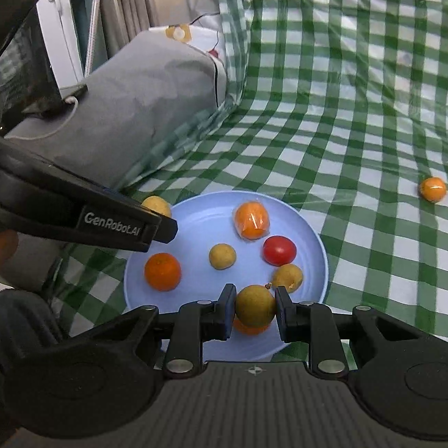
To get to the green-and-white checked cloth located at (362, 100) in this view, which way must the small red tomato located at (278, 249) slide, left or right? Right
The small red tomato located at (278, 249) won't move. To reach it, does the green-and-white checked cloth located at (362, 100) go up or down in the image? Down
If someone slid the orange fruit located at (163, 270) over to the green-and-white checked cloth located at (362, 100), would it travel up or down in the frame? Up
